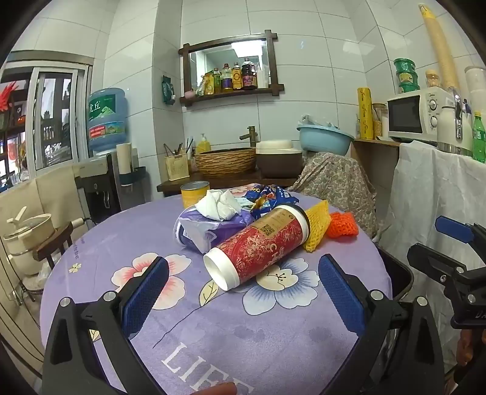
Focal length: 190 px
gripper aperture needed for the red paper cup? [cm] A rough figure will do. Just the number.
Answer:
7
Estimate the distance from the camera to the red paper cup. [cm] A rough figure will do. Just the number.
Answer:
24
